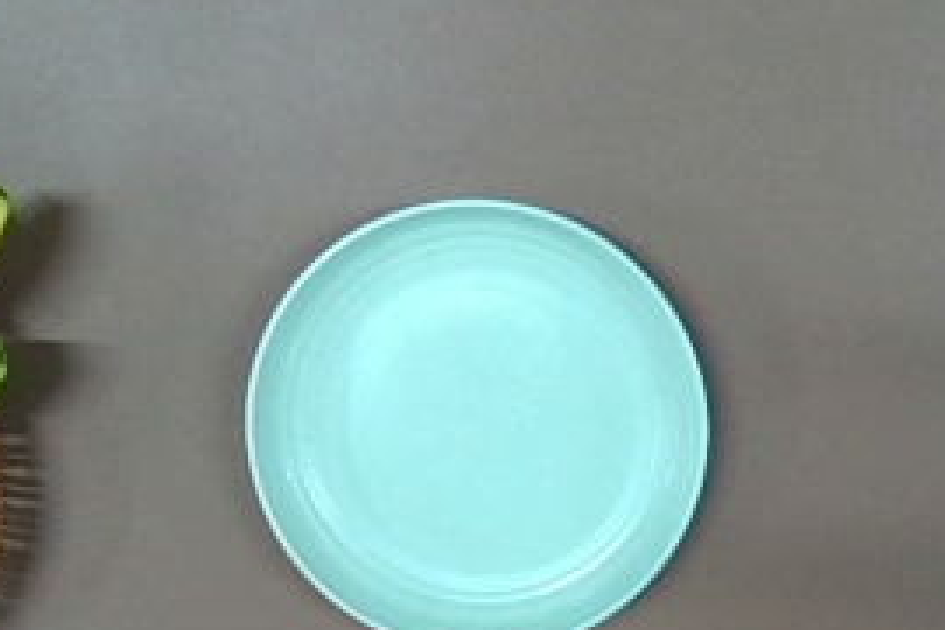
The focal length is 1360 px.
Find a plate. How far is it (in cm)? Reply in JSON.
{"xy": [481, 421], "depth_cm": 60.2}
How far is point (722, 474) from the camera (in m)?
0.611
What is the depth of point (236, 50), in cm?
56.9
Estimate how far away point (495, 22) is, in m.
0.566
